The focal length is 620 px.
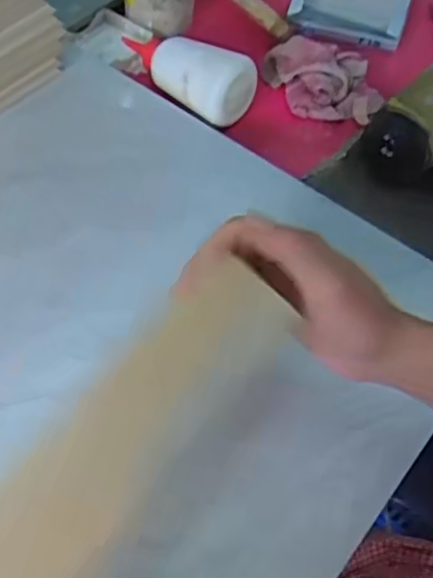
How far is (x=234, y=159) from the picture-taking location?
578mm

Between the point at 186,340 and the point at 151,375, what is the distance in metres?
0.032

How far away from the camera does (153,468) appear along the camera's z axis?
37.6 cm

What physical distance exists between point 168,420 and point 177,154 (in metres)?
0.286

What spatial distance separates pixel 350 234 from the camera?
54.4 cm

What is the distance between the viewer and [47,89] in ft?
1.976

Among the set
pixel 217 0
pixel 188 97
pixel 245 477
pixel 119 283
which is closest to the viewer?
pixel 245 477

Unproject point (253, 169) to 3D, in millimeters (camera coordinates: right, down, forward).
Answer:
(32, -106, 573)

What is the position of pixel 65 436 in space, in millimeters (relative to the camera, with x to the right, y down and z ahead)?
(-92, 89, 363)

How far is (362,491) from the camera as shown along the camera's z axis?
0.411m

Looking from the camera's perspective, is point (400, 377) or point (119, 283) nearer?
point (400, 377)

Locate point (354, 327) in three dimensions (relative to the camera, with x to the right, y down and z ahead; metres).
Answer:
(0.074, 0.021, 0.342)

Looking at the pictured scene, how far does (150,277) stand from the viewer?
1.650 feet

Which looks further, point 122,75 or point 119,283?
point 122,75

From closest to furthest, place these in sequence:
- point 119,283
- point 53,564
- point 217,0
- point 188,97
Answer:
1. point 53,564
2. point 119,283
3. point 188,97
4. point 217,0

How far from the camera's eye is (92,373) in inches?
17.08

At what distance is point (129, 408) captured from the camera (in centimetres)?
37.2

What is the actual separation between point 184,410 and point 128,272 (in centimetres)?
16.0

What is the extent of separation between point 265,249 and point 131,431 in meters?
0.136

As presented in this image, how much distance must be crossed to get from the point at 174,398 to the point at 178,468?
0.046 m

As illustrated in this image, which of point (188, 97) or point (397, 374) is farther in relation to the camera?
point (188, 97)

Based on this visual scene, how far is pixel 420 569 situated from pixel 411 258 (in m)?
0.245

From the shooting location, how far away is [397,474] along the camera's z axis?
0.420 m
